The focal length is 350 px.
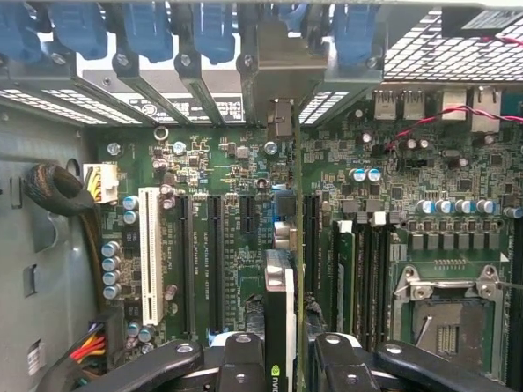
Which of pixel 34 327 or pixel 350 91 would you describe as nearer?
pixel 350 91

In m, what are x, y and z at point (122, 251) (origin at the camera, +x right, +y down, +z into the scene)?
(-0.090, 0.036, 0.224)

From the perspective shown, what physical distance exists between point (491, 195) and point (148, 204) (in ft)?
0.734

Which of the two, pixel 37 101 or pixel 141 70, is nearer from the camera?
pixel 141 70

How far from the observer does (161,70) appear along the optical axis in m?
0.116

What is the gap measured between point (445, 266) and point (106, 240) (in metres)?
0.226

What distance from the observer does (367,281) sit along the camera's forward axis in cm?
22.7

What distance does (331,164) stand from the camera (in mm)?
226

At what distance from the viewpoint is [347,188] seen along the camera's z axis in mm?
226

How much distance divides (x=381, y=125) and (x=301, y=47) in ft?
0.415

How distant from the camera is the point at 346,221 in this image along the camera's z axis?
20.8cm

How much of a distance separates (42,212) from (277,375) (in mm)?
140

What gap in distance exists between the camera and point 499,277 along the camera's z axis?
0.232 m

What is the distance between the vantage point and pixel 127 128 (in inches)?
8.72

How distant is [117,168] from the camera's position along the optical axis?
222 mm

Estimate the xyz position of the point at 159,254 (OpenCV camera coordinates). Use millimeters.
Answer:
(-65, 37, 221)

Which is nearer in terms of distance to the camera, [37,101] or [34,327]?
[37,101]

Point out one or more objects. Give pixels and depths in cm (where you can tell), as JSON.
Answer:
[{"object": "thin green GPU card", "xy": [288, 289]}, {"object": "green motherboard", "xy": [246, 193], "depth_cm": 22.6}]
